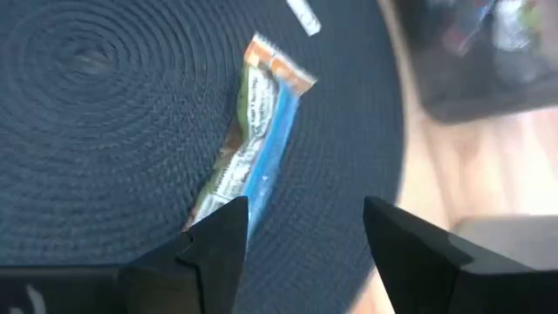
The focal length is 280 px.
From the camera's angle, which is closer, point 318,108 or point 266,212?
point 266,212

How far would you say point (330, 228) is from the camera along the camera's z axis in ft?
0.535

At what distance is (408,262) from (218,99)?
0.389ft

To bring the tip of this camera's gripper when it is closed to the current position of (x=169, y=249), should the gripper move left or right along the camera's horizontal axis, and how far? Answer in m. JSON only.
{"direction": "left", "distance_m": 0.036}

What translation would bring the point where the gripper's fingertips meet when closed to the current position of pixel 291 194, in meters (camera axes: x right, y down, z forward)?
(-0.004, 0.001, 0.049)

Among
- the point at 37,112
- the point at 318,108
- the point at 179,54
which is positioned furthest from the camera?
the point at 318,108

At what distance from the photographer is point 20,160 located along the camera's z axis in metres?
0.120

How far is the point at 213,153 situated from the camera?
0.484ft

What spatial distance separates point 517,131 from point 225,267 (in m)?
0.267

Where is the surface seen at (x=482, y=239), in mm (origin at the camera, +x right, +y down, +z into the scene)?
(128, 51, 177)

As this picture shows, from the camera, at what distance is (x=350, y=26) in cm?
18.9

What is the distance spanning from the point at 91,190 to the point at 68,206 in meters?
0.011

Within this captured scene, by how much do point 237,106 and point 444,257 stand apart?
116 millimetres

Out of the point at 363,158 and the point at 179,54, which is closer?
the point at 179,54

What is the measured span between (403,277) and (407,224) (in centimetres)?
1.5

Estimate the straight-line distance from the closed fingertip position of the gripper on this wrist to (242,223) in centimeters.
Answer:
2.7

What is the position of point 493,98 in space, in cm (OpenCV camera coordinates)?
(12.4, -3.5, 16.3)

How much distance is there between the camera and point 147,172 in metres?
0.136

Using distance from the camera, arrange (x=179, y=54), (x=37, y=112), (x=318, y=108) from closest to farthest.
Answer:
1. (x=37, y=112)
2. (x=179, y=54)
3. (x=318, y=108)

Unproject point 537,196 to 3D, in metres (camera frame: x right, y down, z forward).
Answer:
(0.209, 0.031, 0.228)

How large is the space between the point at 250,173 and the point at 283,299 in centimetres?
6.9

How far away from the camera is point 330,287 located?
6.22 inches

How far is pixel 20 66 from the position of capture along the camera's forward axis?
0.125m

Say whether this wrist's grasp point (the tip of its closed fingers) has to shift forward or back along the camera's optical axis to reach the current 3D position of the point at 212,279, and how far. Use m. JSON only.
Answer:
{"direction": "back", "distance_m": 0.042}

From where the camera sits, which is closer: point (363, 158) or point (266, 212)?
point (266, 212)

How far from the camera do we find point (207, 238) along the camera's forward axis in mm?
71

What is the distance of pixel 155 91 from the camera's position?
143 millimetres
